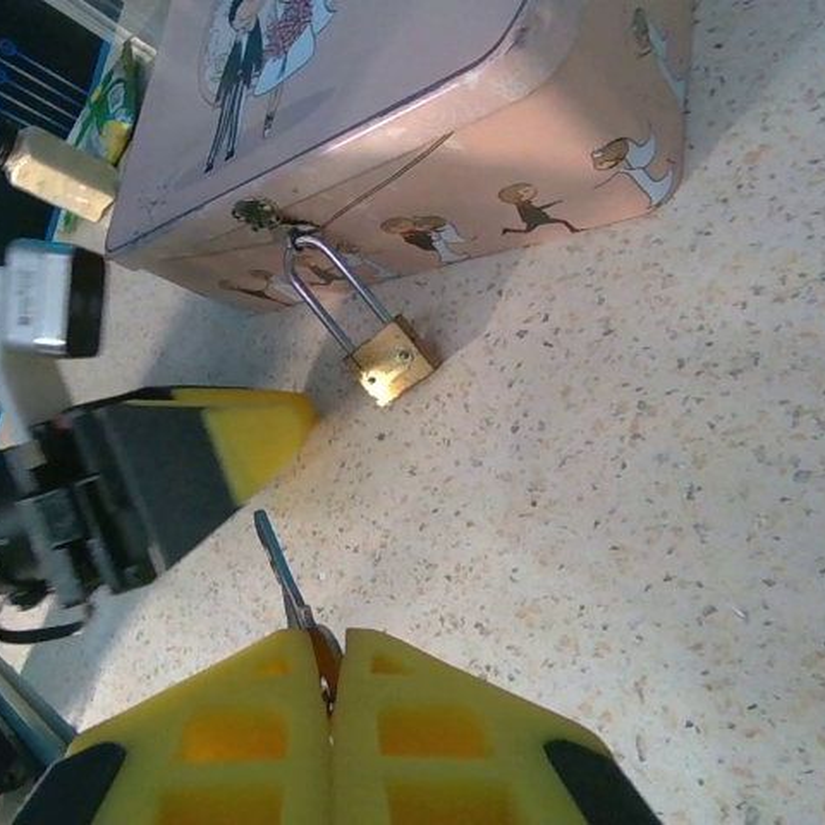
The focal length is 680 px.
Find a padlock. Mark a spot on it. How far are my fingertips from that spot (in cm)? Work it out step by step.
Where the fingertips would meet: at (332, 669), depth ≈ 9.3 cm
Padlock: at (394, 360), depth ≈ 25.9 cm
Forward = object depth - fingertip depth = 25.9 - 9.3 = 16.6 cm
Right of the fingertips ≈ 2.6 cm
Down from the fingertips ≈ -5.7 cm
Distance = sqrt(forward^2 + right^2 + down^2) = sqrt(16.6^2 + 2.6^2 + (-5.7)^2) = 17.7 cm
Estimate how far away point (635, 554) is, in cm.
18.8
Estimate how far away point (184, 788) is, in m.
0.06
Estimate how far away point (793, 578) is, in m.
0.16
